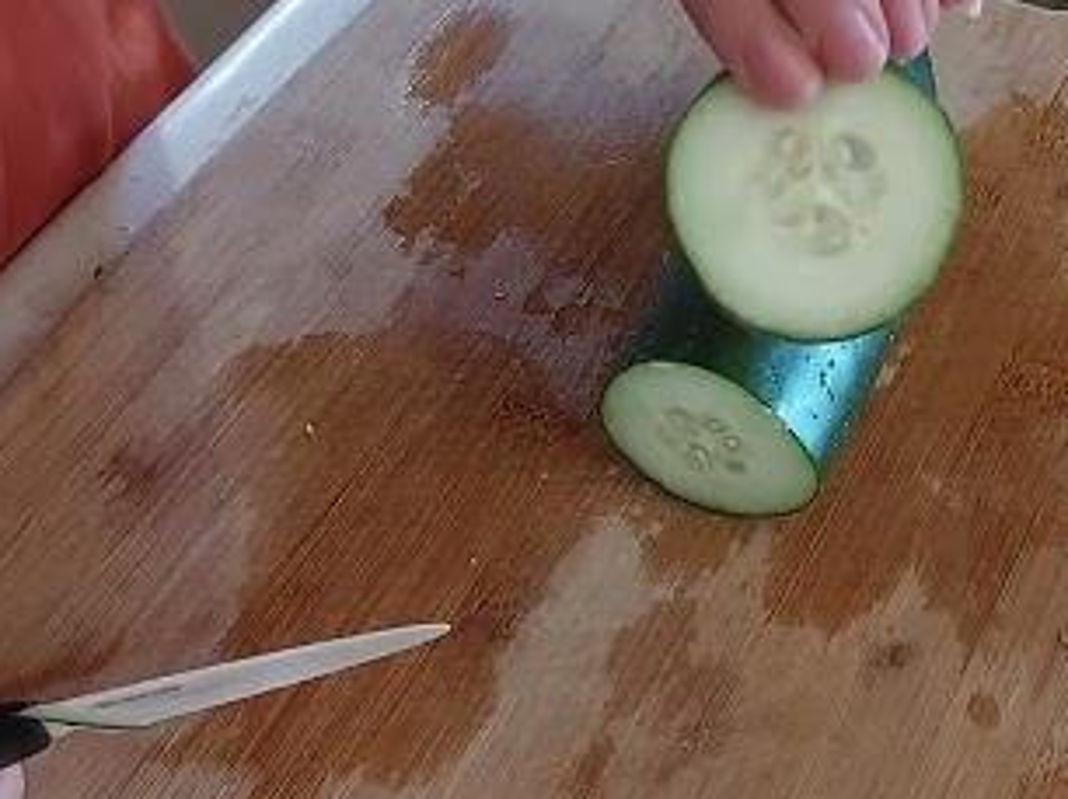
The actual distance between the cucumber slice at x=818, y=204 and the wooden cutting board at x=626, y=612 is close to eight centimetres.
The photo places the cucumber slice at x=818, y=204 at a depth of fifty-eight centimetres.
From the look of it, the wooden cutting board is fifty-seven centimetres from the camera.
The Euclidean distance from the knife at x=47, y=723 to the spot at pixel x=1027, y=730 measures seventeen centimetres.
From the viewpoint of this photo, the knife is fifty-two centimetres away.
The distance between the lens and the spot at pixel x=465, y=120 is sixty-five centimetres.
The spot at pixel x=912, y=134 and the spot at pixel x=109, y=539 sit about seventeen centimetres from each other.
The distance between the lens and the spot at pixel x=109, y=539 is fifty-eight centimetres.
